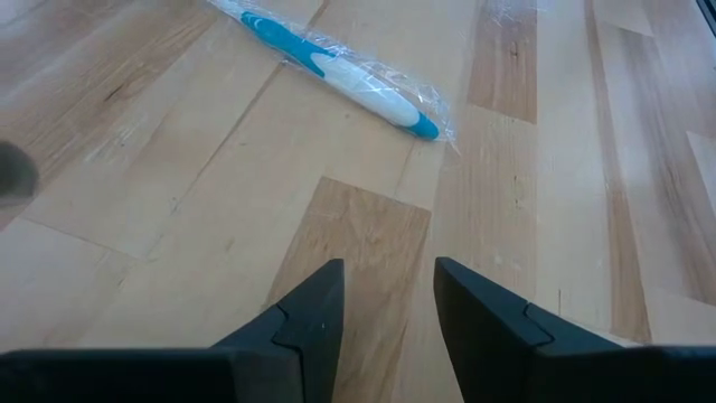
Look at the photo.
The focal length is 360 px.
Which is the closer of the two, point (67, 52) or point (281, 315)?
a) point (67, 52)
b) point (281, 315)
b) point (281, 315)
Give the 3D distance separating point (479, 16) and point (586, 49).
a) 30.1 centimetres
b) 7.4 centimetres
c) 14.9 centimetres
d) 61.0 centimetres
b) 7.4 centimetres
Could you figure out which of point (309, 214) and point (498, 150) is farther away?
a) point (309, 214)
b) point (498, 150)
b) point (498, 150)
